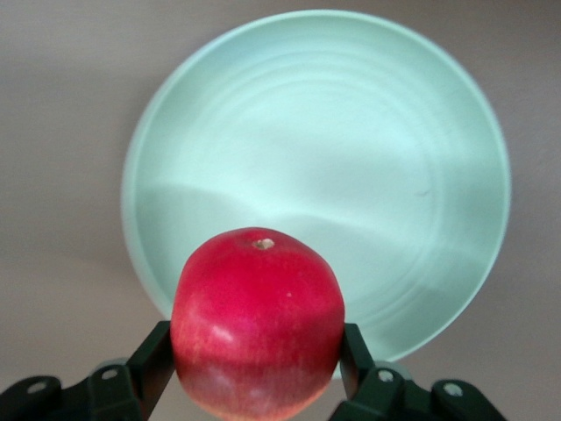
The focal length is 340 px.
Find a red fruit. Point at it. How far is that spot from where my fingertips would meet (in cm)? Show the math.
Where the fingertips would meet: pixel (260, 335), depth ≈ 16.4 cm
Red fruit: pixel (258, 321), depth ≈ 11.4 cm
Forward = object depth - fingertip depth = 11.4 - 16.4 = -5.0 cm
Right of the fingertips ≈ 0.3 cm
Down from the fingertips ≈ -2.3 cm
Total distance = sqrt(forward^2 + right^2 + down^2) = sqrt((-5.0)^2 + 0.3^2 + (-2.3)^2) = 5.5 cm
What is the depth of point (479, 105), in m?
0.181
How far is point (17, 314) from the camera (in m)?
0.254
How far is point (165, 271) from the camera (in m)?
0.226
